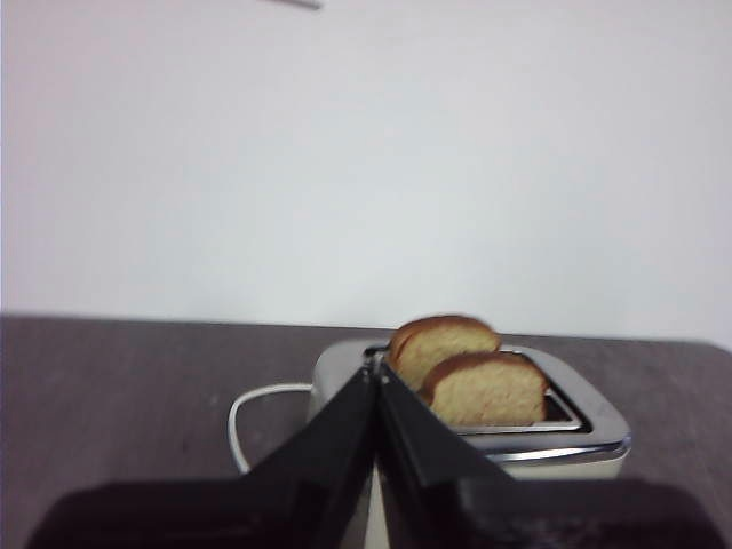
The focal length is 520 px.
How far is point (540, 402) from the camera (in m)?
0.40
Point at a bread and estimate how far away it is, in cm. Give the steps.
Pixel: (476, 388)
Opposite edges: (422, 388), (546, 388)
Size in the image = 546 - 422 = 124 px
Physical size: about 9.8 cm
Distance = focal length * physical size / size in the image = 520 * 9.8 / 124 = 41.1 cm
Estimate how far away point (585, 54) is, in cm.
78.4
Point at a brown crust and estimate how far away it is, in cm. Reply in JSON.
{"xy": [455, 363], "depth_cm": 38.0}
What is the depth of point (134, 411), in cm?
60.9
